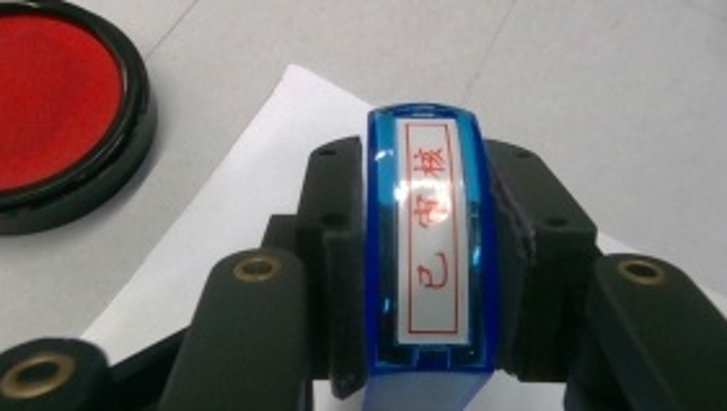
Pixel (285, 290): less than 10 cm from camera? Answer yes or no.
yes

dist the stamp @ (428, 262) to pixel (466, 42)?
12.2 cm

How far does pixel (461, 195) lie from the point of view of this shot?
8.8 cm

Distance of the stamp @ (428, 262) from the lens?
8.6 cm

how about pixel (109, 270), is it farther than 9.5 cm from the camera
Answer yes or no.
yes

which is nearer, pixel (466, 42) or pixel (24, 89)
pixel (24, 89)

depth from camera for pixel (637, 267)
7.9 cm

